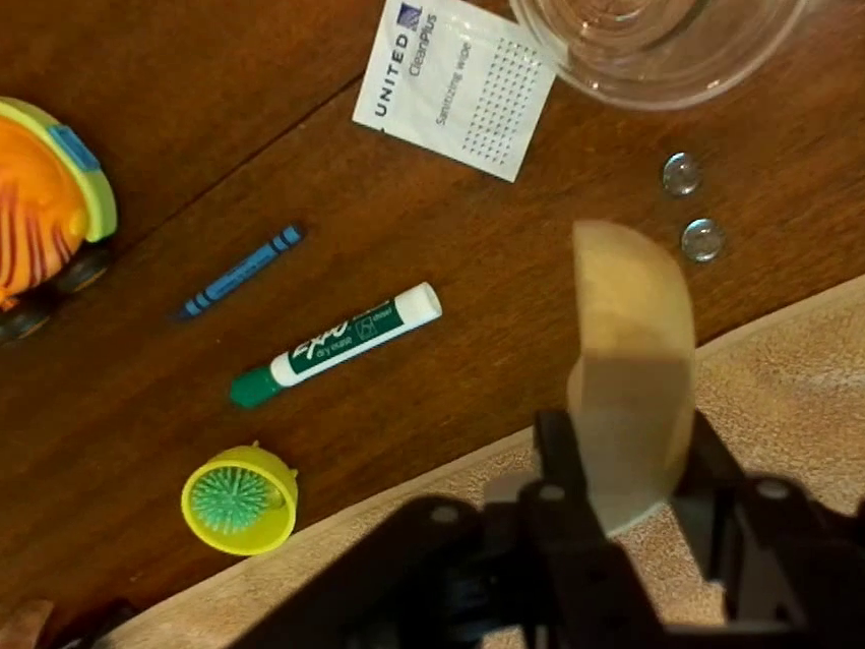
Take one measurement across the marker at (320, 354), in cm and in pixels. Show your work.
Physical size ≈ 12.5 cm
Edge pixels: (230, 400), (437, 296)
Size in the image = √((437 - 230)² + (400 - 296)²) = 232 px
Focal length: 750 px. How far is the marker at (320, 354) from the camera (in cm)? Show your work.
Distance from the camera = focal length × physical size / size in the image = 750 × 12.5 / 232 = 40.4 cm
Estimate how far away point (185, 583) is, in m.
0.46
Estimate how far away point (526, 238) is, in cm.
36.7
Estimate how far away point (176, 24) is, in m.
0.33
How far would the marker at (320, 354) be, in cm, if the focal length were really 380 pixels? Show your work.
Distance from the camera = focal length × physical size / size in the image = 380 × 12.5 / 232 = 20.5 cm
